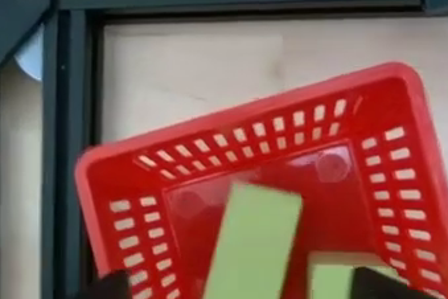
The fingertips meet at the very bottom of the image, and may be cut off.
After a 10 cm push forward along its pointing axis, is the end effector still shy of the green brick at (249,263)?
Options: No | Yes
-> No
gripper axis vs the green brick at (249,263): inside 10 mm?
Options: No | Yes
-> No
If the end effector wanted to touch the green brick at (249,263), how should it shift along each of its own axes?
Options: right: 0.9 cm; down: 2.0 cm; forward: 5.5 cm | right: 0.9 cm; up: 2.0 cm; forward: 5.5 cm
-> right: 0.9 cm; down: 2.0 cm; forward: 5.5 cm
